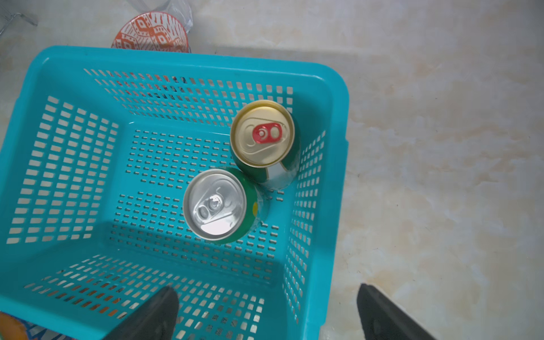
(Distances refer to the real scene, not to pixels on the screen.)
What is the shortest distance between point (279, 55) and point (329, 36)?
7.6 centimetres

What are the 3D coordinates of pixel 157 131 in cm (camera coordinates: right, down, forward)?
(-17.6, -7.0, 30.0)

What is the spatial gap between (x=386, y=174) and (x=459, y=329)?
18.1 centimetres

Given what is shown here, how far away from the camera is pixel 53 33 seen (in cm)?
36.0

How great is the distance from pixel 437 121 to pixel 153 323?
33.9 cm

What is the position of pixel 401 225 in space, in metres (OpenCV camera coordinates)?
(0.167, 0.053, 0.239)

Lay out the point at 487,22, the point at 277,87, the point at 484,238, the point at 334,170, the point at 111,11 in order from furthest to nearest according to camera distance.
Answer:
the point at 111,11
the point at 487,22
the point at 484,238
the point at 277,87
the point at 334,170

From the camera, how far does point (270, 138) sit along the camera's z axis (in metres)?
0.15

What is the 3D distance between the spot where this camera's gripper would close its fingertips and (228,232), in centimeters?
6.5

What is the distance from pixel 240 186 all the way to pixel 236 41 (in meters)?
0.26

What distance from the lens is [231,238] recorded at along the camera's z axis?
0.15 m

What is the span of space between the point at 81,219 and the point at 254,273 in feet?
0.82

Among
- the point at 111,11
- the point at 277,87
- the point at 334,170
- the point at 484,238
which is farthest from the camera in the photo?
the point at 111,11

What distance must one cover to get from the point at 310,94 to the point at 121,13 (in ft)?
1.31

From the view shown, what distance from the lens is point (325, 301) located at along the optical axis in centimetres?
14.7

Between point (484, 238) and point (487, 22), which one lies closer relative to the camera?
point (484, 238)

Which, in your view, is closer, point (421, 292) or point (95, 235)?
point (421, 292)

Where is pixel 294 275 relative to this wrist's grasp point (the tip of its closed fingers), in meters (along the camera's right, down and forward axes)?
(0.026, 0.040, 0.099)

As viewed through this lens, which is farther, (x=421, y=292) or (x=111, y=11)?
(x=111, y=11)

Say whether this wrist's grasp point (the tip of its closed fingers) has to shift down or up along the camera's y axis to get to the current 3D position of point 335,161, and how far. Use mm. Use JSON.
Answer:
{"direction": "up", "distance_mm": 64}

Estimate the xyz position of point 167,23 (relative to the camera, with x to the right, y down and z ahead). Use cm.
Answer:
(-14.2, -20.5, 26.6)

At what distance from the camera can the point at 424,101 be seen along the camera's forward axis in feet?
0.83

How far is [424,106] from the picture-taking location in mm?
252

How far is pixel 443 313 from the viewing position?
22.2 centimetres

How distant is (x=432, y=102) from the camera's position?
251 millimetres

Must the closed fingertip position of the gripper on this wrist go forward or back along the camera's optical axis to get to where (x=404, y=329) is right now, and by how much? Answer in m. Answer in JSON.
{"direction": "back", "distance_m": 0.032}

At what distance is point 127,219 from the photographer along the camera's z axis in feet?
0.94
